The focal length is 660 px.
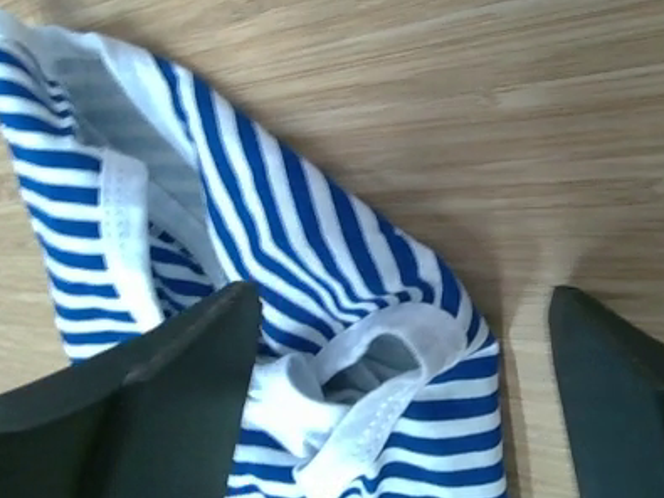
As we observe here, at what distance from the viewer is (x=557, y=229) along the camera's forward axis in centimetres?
14.1

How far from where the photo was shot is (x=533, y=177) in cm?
14.1

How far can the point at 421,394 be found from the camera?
0.534ft

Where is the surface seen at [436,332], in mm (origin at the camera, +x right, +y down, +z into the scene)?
(24, 19, 149)

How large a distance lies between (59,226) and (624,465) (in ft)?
0.55

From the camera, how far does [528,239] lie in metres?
0.15

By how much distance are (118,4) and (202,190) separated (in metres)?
0.07

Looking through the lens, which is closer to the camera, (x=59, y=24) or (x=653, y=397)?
(x=653, y=397)

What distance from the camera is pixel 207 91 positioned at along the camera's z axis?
0.607 feet

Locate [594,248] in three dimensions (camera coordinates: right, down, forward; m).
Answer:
(0.057, 0.000, 0.137)

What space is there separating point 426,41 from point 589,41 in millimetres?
38

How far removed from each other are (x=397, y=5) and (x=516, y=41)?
0.100 ft

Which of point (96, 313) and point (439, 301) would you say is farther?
point (96, 313)

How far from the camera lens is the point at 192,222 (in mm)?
201

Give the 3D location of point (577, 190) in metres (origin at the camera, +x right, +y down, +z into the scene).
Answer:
(0.052, -0.012, 0.135)

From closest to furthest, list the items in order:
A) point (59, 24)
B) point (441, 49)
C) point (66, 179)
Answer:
point (441, 49) → point (66, 179) → point (59, 24)

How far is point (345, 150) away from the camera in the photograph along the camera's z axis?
6.77 inches

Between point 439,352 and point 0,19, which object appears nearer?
point 439,352

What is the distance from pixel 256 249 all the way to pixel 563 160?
0.09 m

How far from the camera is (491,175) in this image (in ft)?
0.48

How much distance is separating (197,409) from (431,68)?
8.8 centimetres

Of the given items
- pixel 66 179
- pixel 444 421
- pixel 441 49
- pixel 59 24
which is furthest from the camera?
pixel 59 24

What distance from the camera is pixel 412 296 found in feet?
0.52
